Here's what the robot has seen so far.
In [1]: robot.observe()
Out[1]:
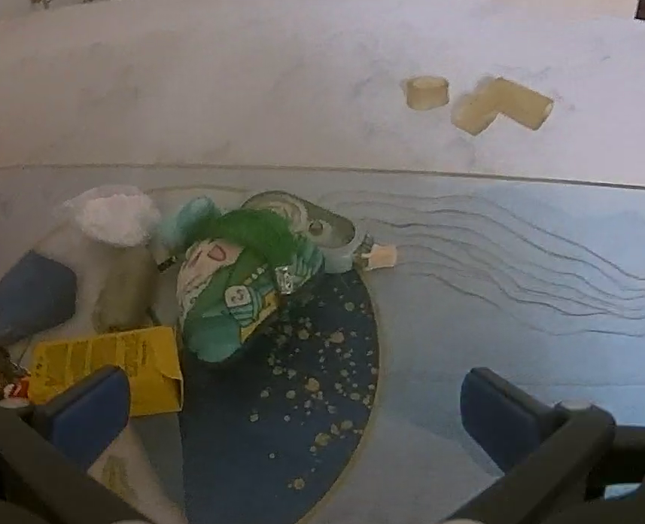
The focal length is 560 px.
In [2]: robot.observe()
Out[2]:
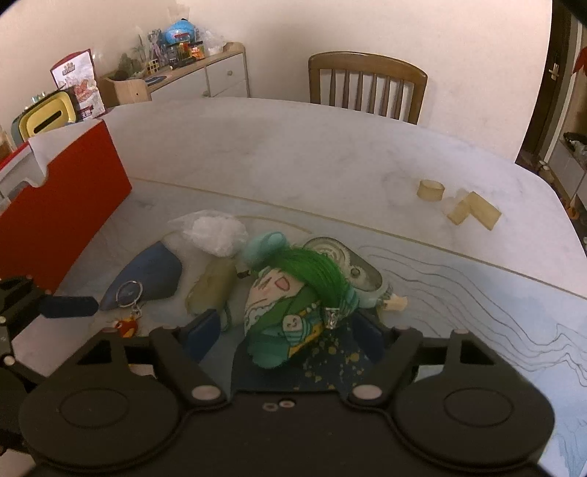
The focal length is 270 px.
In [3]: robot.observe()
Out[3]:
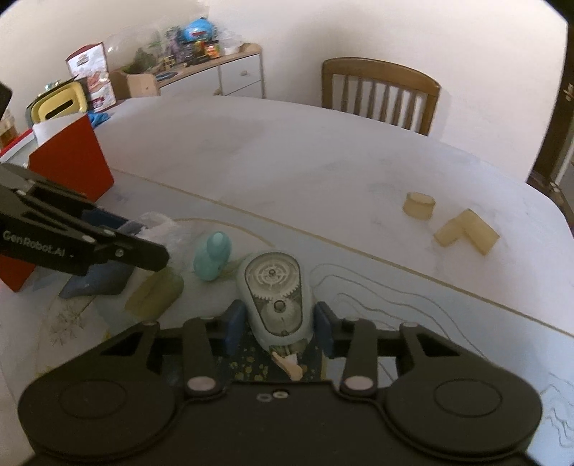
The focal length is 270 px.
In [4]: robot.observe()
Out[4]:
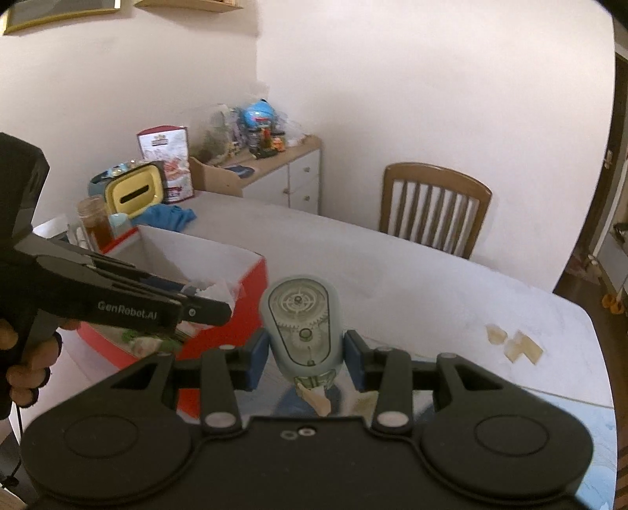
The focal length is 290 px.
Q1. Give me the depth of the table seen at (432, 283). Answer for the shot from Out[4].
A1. 20.3 inches.

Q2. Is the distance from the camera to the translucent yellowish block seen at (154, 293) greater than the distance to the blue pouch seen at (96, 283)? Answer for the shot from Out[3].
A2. No.

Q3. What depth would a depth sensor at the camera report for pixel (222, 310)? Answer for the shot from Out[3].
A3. 7.3 inches.

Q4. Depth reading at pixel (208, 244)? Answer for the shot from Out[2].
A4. 8.6 inches.

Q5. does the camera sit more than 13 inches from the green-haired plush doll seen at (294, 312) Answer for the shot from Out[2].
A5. No.

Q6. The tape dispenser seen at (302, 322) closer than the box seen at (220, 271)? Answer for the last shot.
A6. Yes.

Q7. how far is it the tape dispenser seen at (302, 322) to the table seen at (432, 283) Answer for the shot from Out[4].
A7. 17.6 inches.

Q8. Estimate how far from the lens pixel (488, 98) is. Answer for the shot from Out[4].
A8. 32.3 inches.

